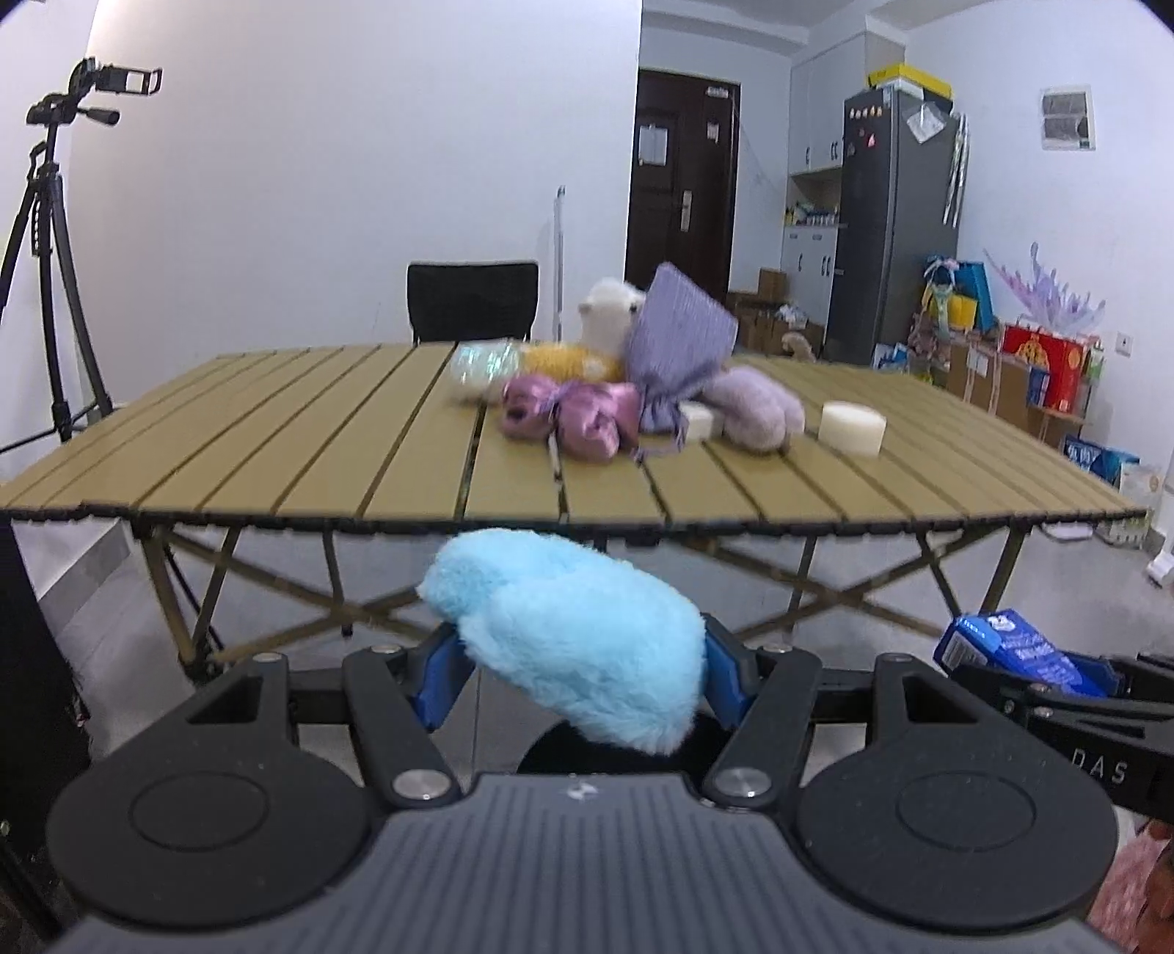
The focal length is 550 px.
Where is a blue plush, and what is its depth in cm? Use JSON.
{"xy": [588, 634], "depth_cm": 11.5}
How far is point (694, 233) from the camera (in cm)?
392.8
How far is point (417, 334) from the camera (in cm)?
142.5
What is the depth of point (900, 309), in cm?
248.4
